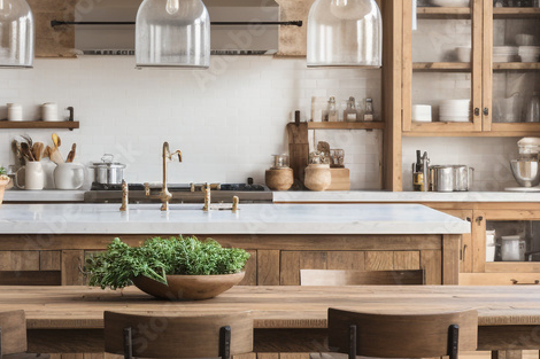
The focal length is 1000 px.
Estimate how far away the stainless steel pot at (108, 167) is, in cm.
741.4
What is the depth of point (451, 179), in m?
7.234
